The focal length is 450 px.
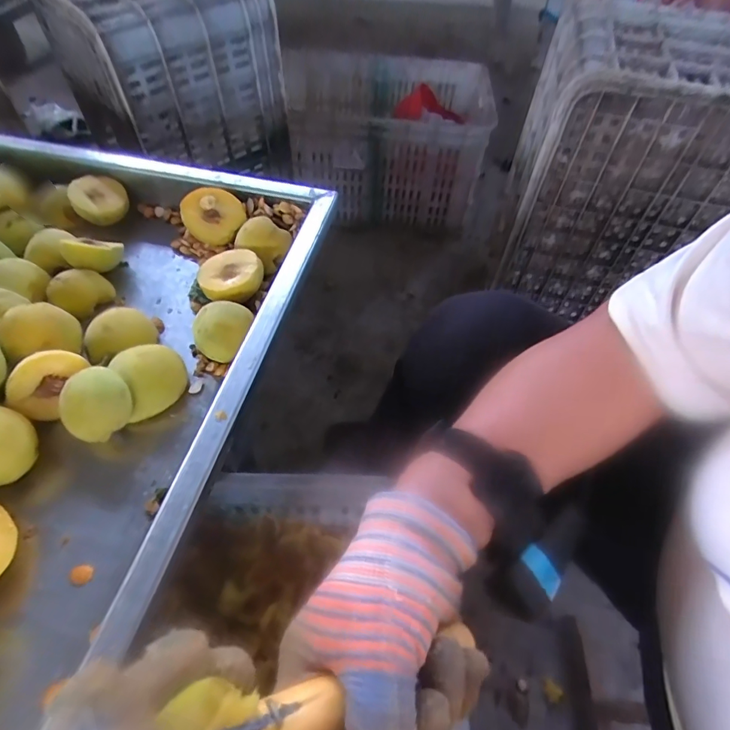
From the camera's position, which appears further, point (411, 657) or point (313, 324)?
point (313, 324)

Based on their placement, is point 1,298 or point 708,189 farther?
point 708,189

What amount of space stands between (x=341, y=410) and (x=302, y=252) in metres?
0.467

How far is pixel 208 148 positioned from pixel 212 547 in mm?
633

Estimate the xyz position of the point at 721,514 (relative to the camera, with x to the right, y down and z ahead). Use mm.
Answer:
(176, 73, 223)

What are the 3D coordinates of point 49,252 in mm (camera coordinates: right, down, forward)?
(-326, -117, 469)

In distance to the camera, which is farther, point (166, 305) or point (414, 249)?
point (414, 249)

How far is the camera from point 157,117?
69.0 cm

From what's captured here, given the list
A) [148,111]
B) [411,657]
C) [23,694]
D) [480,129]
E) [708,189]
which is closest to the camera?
[411,657]

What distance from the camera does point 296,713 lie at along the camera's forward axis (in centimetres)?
17.9

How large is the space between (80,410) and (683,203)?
2.382 ft

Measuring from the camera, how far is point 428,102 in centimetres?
100.4

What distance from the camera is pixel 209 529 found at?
0.523 meters

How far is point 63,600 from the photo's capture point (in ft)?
0.993

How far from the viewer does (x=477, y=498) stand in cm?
24.6

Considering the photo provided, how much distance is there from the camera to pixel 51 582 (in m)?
0.310

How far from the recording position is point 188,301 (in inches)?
18.08

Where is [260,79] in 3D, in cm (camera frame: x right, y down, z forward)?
(-17.7, -48.3, 76.8)

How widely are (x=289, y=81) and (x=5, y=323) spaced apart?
106.5 centimetres

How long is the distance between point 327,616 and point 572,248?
2.117 feet

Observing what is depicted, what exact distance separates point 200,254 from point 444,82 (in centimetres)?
88.4

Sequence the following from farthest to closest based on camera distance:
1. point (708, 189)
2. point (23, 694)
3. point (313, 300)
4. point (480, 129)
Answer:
point (313, 300) → point (480, 129) → point (708, 189) → point (23, 694)

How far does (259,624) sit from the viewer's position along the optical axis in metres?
0.466
